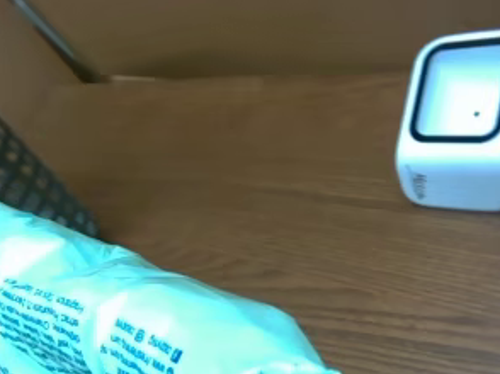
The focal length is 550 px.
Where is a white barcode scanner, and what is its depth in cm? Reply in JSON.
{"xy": [471, 79], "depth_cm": 43.1}
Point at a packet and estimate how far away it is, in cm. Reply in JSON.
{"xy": [138, 356], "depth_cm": 9.2}
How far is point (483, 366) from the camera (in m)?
0.401
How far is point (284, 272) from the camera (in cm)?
54.0
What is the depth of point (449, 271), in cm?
45.2
